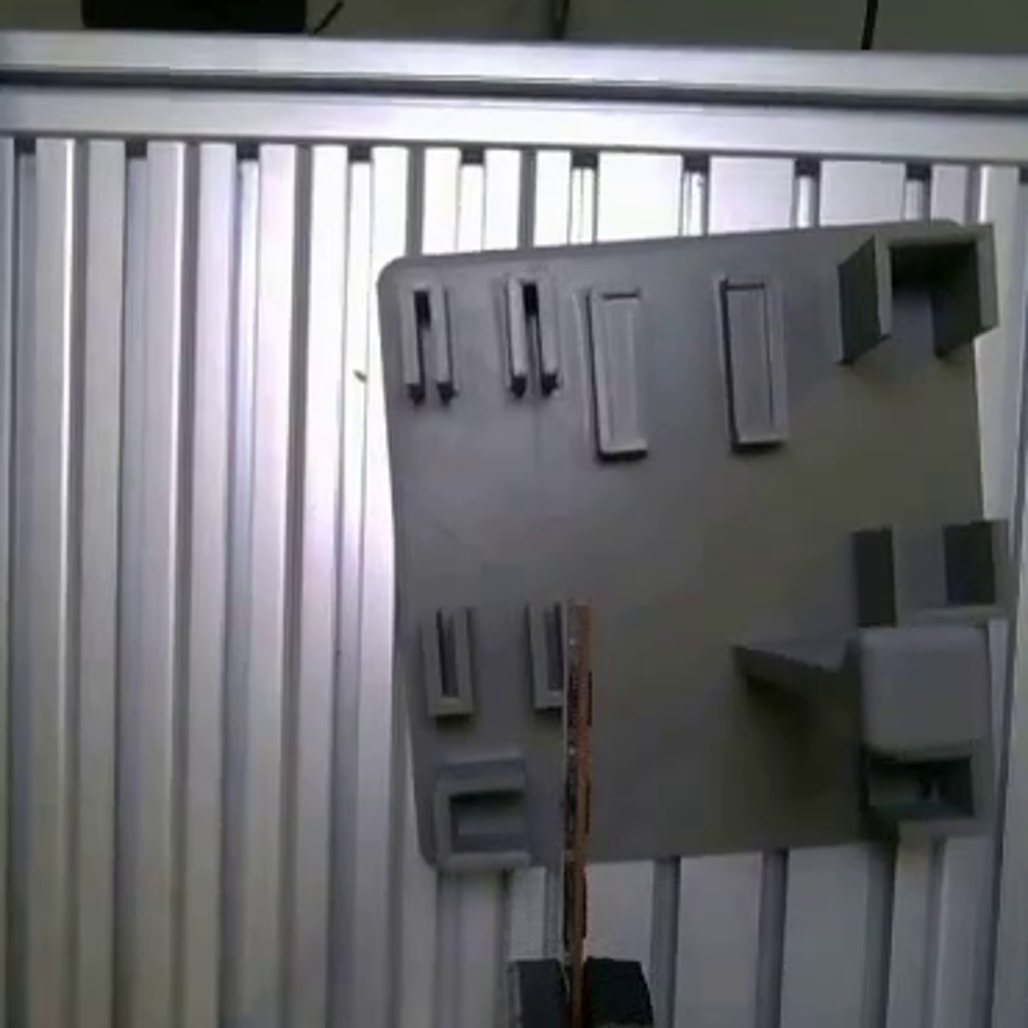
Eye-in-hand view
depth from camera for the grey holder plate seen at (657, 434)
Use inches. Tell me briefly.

Looking through the camera, the grey holder plate seen at (657, 434) is about 15.0 inches away.

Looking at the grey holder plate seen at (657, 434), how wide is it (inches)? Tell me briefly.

To fit around the grey holder plate seen at (657, 434), the fingers should spread 7.8 inches.

